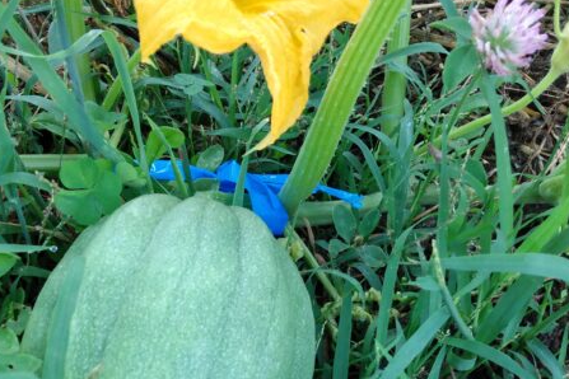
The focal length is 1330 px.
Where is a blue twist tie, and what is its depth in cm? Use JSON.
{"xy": [255, 187], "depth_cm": 43.6}
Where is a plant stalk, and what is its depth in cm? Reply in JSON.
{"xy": [351, 78], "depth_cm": 39.6}
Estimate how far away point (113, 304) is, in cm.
37.0
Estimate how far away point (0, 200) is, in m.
0.428
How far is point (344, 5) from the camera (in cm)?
38.5
